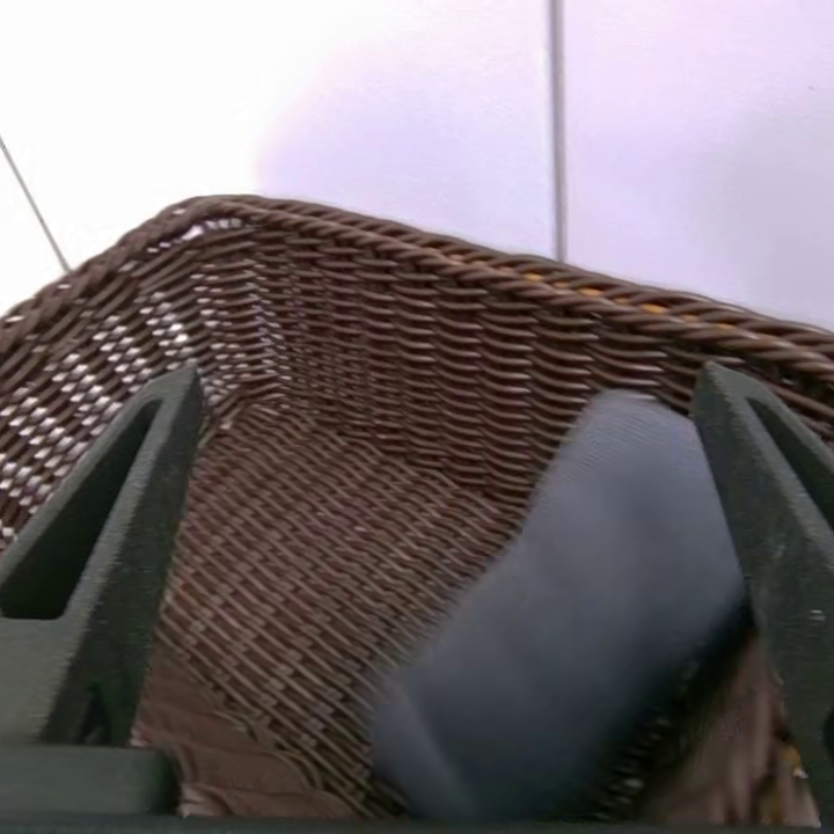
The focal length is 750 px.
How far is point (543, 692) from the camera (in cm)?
19.4
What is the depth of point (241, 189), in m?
0.343
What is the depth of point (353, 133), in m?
0.273
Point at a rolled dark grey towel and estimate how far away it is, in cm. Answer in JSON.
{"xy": [594, 578], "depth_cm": 20.1}
